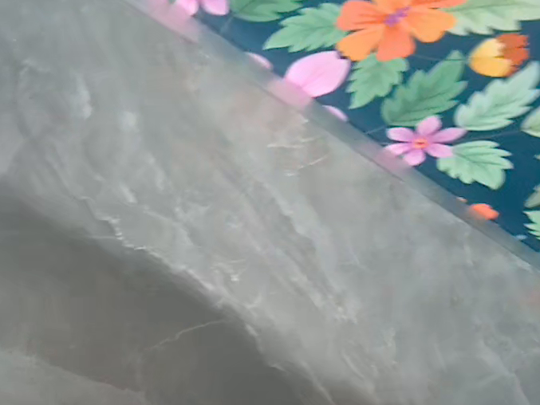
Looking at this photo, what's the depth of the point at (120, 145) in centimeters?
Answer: 31.9 cm
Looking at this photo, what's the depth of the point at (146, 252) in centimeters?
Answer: 31.0 cm
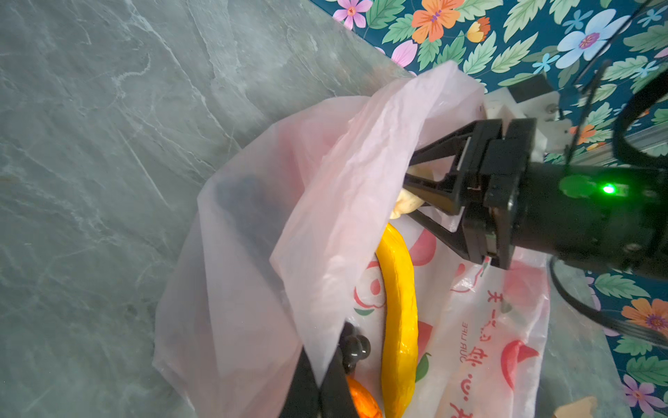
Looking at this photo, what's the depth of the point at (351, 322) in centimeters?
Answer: 21.2 cm
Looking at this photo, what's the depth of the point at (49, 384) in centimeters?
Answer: 12.5 cm
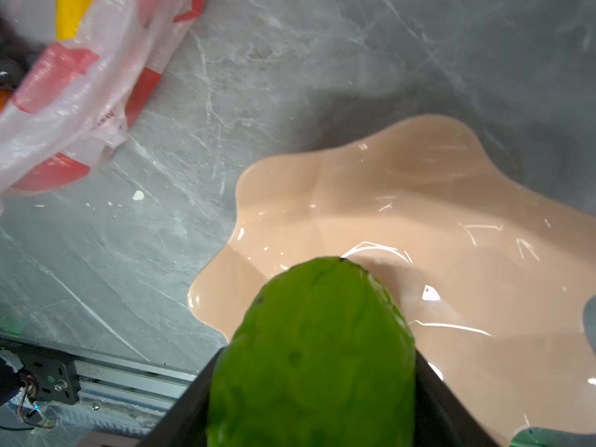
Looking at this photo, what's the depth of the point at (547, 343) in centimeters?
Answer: 14.4 cm
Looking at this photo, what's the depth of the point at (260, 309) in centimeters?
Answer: 7.4 cm
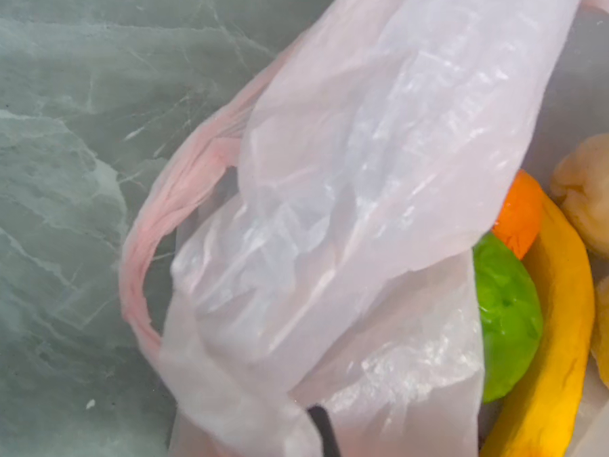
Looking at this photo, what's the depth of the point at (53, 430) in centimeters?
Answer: 19.2 cm
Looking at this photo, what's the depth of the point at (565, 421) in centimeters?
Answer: 18.6 cm
